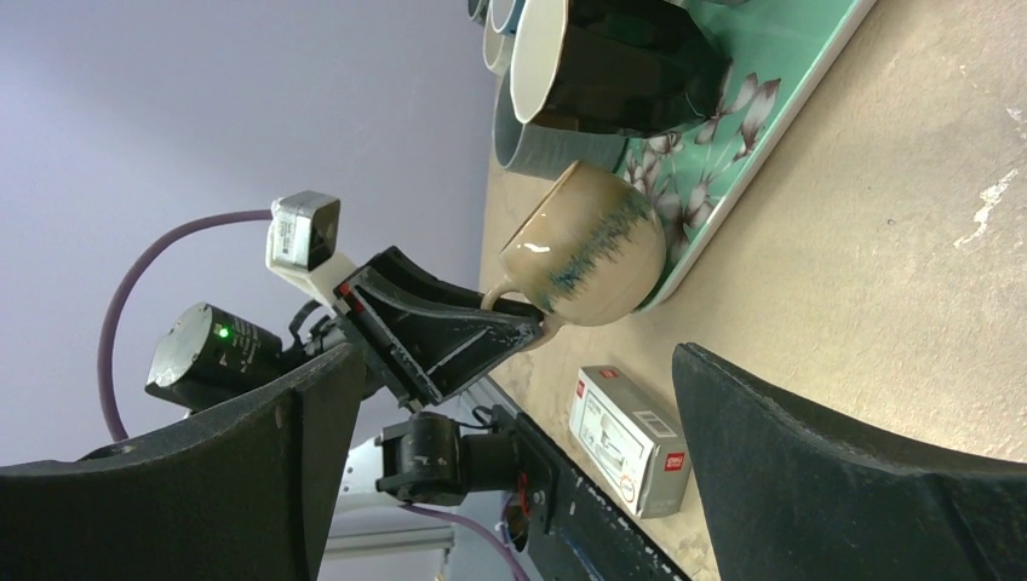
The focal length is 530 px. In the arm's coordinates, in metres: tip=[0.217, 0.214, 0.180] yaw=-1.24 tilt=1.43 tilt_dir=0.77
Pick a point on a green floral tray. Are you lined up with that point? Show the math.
Green floral tray: pixel (782, 36)
Going straight down, the gripper lands at: (928, 367)
Gap right in the picture ≈ -0.038 m
Gap up in the picture ≈ 0.175 m
Picture right, in the arm's axes = (cos(yaw), sin(yaw)) = (cos(-1.24), sin(-1.24)) = (0.325, -0.946)
Picture up, in the arm's axes = (-sin(yaw), cos(yaw)) = (0.946, 0.325)
Move = gap right · picture right + gap up · picture up = -0.038 · (0.325, -0.946) + 0.175 · (0.946, 0.325) = (0.153, 0.093) m
Goal = tip + move = (0.217, 0.214) + (0.153, 0.093) = (0.370, 0.307) m
Length of the move = √(0.153² + 0.093²) = 0.179 m
Lined up (within 0.02 m)? 0.179 ≥ 0.02, so no
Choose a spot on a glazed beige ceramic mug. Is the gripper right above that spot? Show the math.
Glazed beige ceramic mug: pixel (583, 257)
Going straight down, the gripper lands at: (928, 367)
Gap right in the picture ≈ -0.127 m
Gap up in the picture ≈ 0.072 m
Picture right, in the arm's axes = (cos(yaw), sin(yaw)) = (cos(-1.24), sin(-1.24)) = (0.325, -0.946)
Picture up, in the arm's axes = (-sin(yaw), cos(yaw)) = (0.946, 0.325)
Move = gap right · picture right + gap up · picture up = -0.127 · (0.325, -0.946) + 0.072 · (0.946, 0.325) = (0.027, 0.144) m
Goal = tip + move = (0.217, 0.214) + (0.027, 0.144) = (0.244, 0.358) m
Length of the move = √(0.027² + 0.144²) = 0.147 m
Lined up (within 0.02 m)? 0.147 ≥ 0.02, so no
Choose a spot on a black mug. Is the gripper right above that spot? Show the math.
Black mug: pixel (618, 67)
Going straight down, the gripper lands at: (928, 367)
Gap right in the picture ≈ -0.074 m
Gap up in the picture ≈ 0.162 m
Picture right, in the arm's axes = (cos(yaw), sin(yaw)) = (cos(-1.24), sin(-1.24)) = (0.325, -0.946)
Picture up, in the arm's axes = (-sin(yaw), cos(yaw)) = (0.946, 0.325)
Move = gap right · picture right + gap up · picture up = -0.074 · (0.325, -0.946) + 0.162 · (0.946, 0.325) = (0.129, 0.123) m
Goal = tip + move = (0.217, 0.214) + (0.129, 0.123) = (0.346, 0.337) m
Length of the move = √(0.129² + 0.123²) = 0.178 m
Lined up (within 0.02 m)? 0.178 ≥ 0.02, so no
